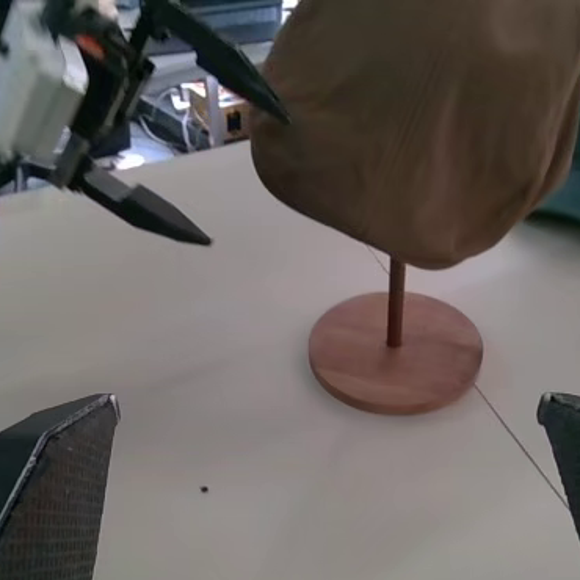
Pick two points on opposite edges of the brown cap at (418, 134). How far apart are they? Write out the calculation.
Actual size ≈ 18.1 cm
Edge pixels: (253, 134), (574, 134)
Size in the image = 574 − 253 = 321 px
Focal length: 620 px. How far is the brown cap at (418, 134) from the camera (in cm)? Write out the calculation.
Distance from the camera = focal length × actual size / size in the image = 620 × 18.1 / 321 = 35.0 cm
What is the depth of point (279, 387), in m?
0.50
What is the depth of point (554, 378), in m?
0.48
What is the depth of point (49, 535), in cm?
7.2
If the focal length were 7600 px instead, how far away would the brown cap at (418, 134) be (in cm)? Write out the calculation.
Distance from the camera = focal length × actual size / size in the image = 7600 × 18.1 / 321 = 428.5 cm
